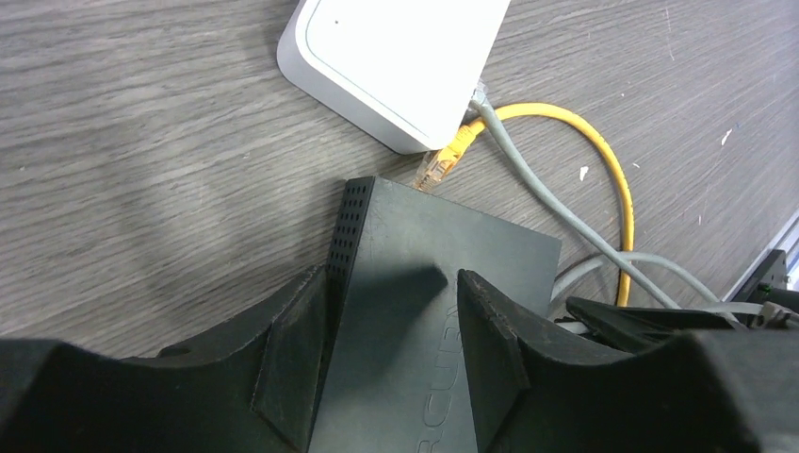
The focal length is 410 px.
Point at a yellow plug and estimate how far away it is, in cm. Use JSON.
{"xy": [439, 160], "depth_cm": 16.8}
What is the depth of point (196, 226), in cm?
13.1
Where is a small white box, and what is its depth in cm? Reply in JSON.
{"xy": [383, 57], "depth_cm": 13.9}
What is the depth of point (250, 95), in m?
0.138
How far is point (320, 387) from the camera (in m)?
0.136
